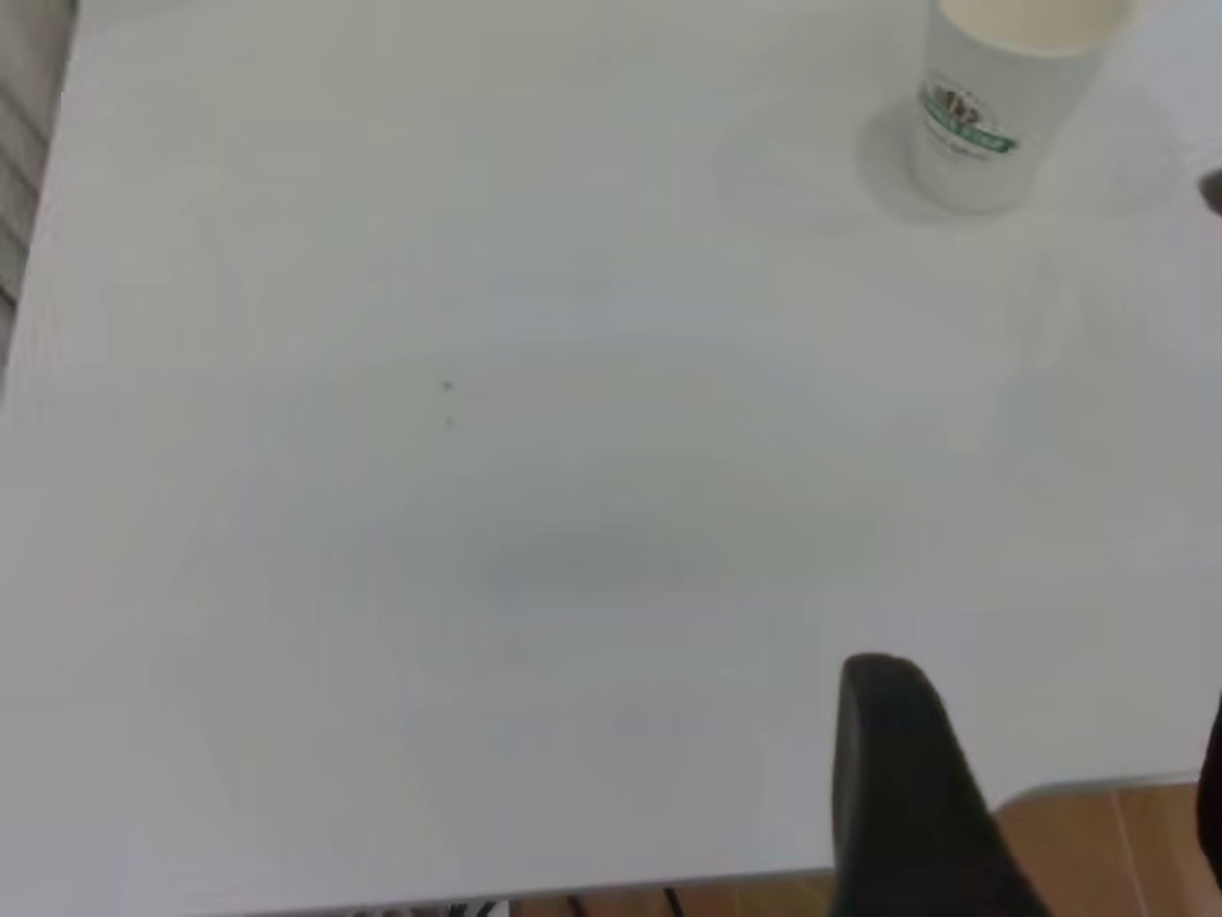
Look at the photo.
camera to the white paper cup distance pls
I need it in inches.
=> 19.8 inches or so.
